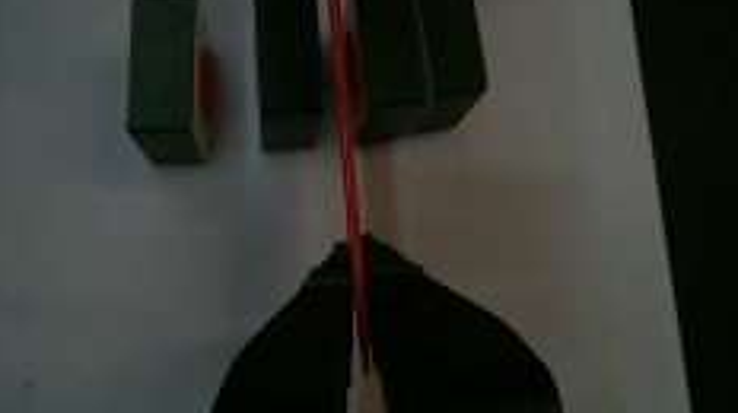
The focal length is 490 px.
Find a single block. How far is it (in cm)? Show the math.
Position in the image: (284, 58)
Edge pixels: (260, 65), (320, 62)
Size in the image = √((320 − 260)² + (65 − 62)²) = 60 px
True size ≈ 1.7 cm
Depth = focal length × true size / size in the image = 490 × 1.7 / 60 = 13.9 cm
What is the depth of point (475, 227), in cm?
17.0
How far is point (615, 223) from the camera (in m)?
0.174
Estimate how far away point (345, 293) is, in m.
0.106
